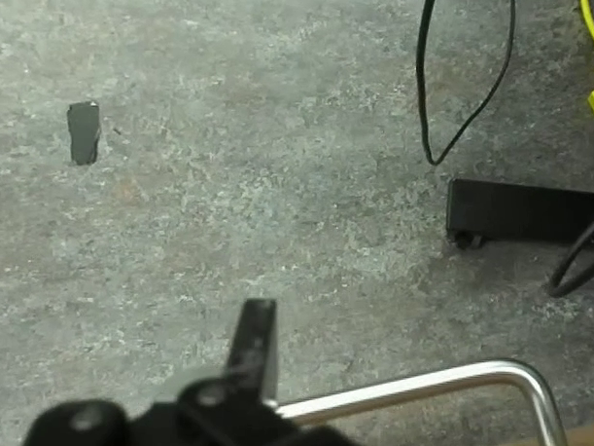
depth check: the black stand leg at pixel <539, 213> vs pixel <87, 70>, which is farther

Pixel <87, 70>.

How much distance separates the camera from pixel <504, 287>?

About 37.2 inches.

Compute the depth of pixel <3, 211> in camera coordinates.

About 41.2 inches.

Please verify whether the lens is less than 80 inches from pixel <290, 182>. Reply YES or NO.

YES.

